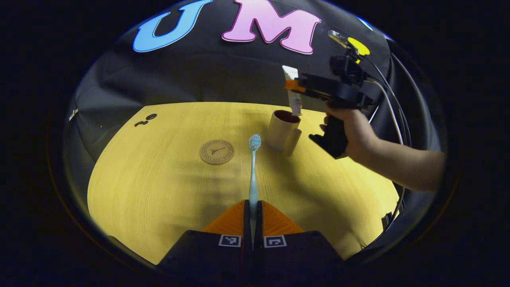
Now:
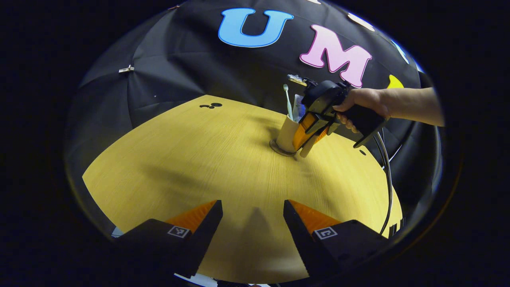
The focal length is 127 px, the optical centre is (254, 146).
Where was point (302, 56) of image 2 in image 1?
[224, 35]
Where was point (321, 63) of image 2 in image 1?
[252, 36]
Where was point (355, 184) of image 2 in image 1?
[322, 177]
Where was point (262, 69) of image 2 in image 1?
[185, 63]
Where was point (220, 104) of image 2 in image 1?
[155, 115]
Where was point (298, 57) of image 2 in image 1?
[220, 37]
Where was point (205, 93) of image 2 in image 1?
[143, 105]
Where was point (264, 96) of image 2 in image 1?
[198, 90]
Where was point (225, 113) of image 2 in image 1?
[157, 126]
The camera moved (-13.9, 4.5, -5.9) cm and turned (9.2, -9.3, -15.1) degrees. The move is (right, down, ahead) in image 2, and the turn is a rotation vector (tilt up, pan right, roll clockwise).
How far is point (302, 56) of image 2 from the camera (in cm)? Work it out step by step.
Match in image 1: (224, 35)
Lens distortion: too large to triangulate
Estimated depth ~ 38.3 cm
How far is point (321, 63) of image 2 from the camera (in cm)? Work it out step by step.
Match in image 1: (252, 36)
Lens distortion: too large to triangulate
Estimated depth ~ 38.8 cm
